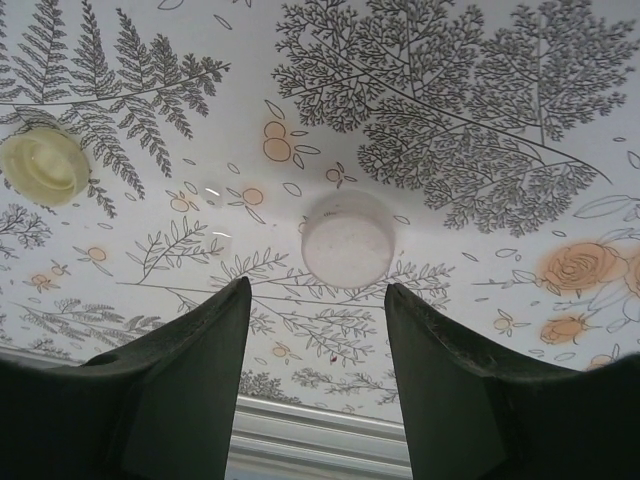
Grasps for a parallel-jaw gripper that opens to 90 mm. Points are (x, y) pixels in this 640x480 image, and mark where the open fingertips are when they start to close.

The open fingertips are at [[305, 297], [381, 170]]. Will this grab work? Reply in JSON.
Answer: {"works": true}

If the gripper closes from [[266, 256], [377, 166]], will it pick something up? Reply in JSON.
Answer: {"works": false, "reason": "slips"}

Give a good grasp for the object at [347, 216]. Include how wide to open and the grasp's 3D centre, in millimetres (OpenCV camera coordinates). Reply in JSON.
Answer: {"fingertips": [[279, 241], [418, 248]], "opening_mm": 62, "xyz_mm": [12, 3, 174]}

